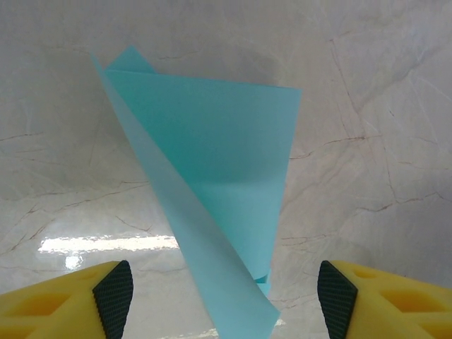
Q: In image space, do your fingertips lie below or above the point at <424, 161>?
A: below
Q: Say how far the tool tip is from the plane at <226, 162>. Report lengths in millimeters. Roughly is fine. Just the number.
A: 60
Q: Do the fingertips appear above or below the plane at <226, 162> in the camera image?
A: below
